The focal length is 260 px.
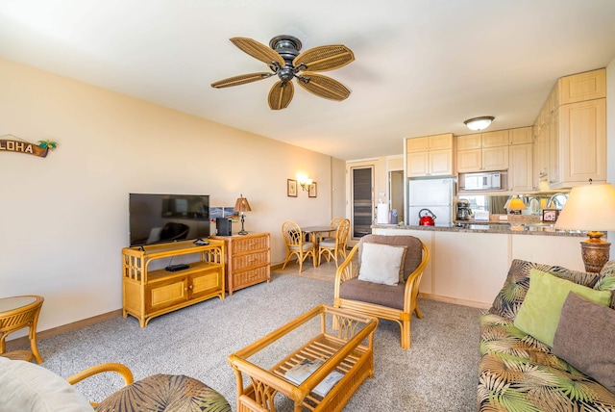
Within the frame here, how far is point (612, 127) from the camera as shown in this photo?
7.57ft

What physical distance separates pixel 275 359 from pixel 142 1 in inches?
103

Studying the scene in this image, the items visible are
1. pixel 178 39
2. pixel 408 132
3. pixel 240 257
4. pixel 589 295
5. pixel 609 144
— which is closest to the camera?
pixel 589 295

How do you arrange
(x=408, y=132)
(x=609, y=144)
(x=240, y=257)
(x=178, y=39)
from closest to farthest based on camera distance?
(x=178, y=39) < (x=609, y=144) < (x=240, y=257) < (x=408, y=132)

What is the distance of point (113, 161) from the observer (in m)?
2.88

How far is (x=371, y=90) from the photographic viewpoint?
9.42 ft

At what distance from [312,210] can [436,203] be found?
2.61 meters

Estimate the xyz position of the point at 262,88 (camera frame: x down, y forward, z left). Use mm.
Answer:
(-1258, 2785, 478)

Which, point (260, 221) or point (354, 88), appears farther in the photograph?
point (260, 221)

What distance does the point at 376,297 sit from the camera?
2289 millimetres

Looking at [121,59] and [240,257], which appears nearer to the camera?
[121,59]

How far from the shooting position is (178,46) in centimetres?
205

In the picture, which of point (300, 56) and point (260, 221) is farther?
point (260, 221)

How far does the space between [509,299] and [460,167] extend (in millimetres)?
3632

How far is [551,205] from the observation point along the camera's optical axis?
14.0 ft

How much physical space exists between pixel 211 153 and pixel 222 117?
0.55 m

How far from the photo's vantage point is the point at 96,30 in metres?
1.86

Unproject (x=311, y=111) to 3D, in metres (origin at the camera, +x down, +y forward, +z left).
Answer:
(-1.26, 3.47, -0.06)

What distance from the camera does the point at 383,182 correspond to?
6754 millimetres

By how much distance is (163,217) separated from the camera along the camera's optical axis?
3021 millimetres

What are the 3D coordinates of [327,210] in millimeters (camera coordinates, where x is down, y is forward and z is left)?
(110, 6613, -500)

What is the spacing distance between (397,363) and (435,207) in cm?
358

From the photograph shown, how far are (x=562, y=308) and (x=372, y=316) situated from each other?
1.29m
